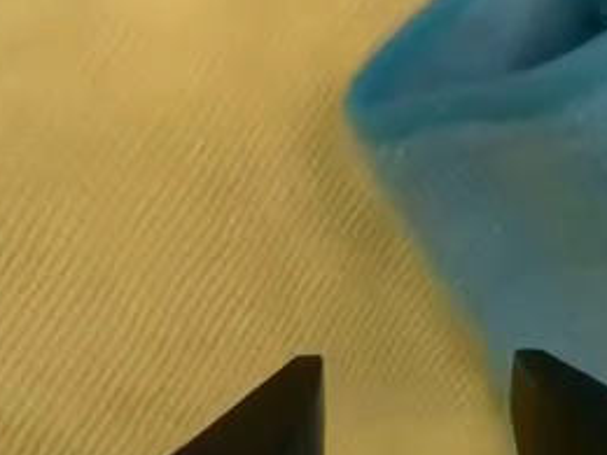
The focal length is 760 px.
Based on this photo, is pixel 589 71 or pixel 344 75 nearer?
pixel 589 71

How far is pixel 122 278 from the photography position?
0.425ft

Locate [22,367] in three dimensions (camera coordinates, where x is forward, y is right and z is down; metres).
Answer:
(0.125, -0.046, 0.023)

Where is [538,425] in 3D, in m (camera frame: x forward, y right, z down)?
(0.091, 0.029, 0.024)

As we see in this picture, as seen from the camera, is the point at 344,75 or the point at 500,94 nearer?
the point at 500,94

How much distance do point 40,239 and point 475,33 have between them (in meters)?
0.084

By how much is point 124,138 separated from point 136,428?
5.0 cm

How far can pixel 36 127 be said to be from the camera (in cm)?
12.3

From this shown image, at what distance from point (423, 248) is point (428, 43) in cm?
3.8

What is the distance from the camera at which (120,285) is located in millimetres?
130

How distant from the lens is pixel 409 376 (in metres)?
0.152

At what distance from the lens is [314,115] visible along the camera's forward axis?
139 mm

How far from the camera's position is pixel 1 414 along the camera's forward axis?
0.125 metres

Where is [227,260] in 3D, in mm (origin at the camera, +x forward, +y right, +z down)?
(136, -13, 6)

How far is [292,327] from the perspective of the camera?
14.1cm

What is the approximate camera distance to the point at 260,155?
136 mm

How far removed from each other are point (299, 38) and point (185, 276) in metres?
0.047

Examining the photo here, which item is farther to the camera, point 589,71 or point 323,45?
point 323,45

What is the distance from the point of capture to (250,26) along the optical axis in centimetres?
13.4

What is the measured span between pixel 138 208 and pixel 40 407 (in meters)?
0.037
